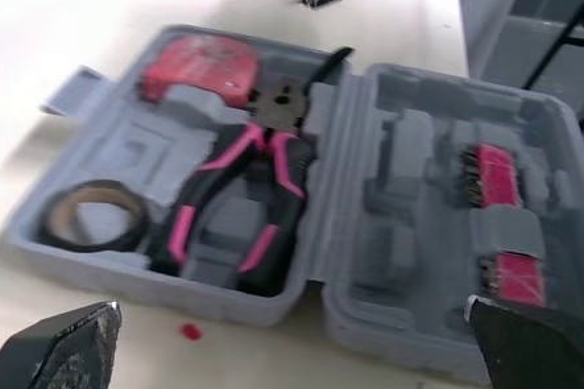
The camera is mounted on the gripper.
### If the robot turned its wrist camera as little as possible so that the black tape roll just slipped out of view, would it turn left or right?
right

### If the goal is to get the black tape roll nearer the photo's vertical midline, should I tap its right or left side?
left

